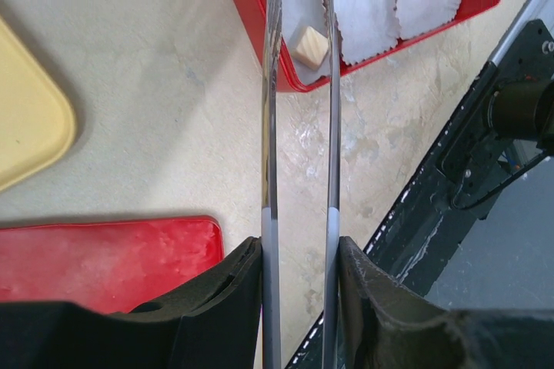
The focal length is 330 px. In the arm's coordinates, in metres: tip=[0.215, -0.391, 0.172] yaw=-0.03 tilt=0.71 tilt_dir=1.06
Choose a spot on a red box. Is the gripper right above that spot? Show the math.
Red box: pixel (251, 19)
Going straight down, the gripper lands at: (242, 180)
Error right in the image ≈ 0.006 m
Error up in the image ≈ 0.124 m
Image right, in the arm's axes = (cos(yaw), sin(yaw)) = (cos(-0.03), sin(-0.03)) = (1.000, -0.030)
Image up, in the arm's axes = (-sin(yaw), cos(yaw)) = (0.030, 1.000)
Move = error right × image right + error up × image up = 0.006 × (1.000, -0.030) + 0.124 × (0.030, 1.000) = (0.010, 0.124) m
Target = tip + move = (0.215, -0.391) + (0.010, 0.124) = (0.225, -0.267) m
Distance to move = √(0.010² + 0.124²) = 0.124 m
Lined up (within 0.02 m)? 0.124 ≥ 0.02, so no
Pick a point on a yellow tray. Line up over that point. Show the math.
Yellow tray: pixel (31, 121)
Going straight down, the gripper lands at: (242, 180)
Error right in the image ≈ -0.141 m
Error up in the image ≈ 0.052 m
Image right, in the arm's axes = (cos(yaw), sin(yaw)) = (cos(-0.03), sin(-0.03)) = (1.000, -0.030)
Image up, in the arm's axes = (-sin(yaw), cos(yaw)) = (0.030, 1.000)
Move = error right × image right + error up × image up = -0.141 × (1.000, -0.030) + 0.052 × (0.030, 1.000) = (-0.139, 0.056) m
Target = tip + move = (0.215, -0.391) + (-0.139, 0.056) = (0.076, -0.335) m
Distance to move = √((-0.139)² + 0.056²) = 0.150 m
Lined up already (within 0.02 m)? 0.150 ≥ 0.02, so no
